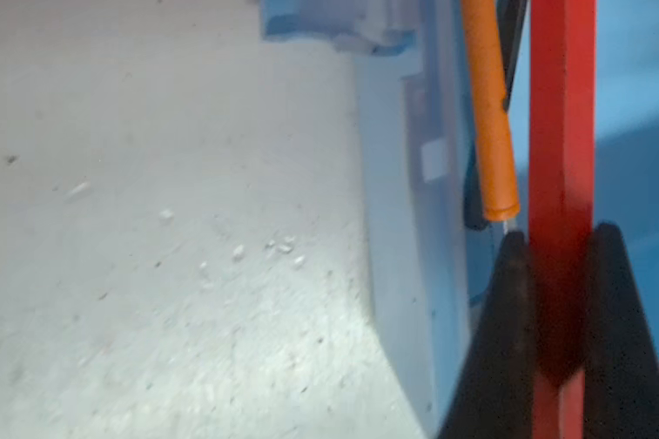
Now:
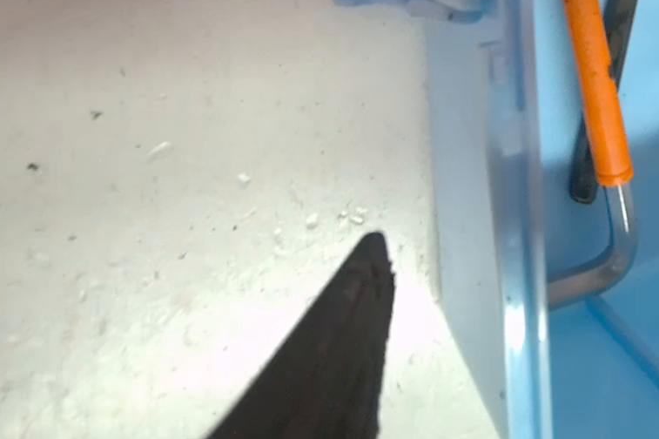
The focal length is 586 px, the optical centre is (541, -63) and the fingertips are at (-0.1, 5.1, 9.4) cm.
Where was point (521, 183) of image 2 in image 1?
[443, 206]
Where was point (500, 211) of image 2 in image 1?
[424, 234]
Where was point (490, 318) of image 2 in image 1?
[418, 334]
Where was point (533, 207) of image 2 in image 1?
[453, 229]
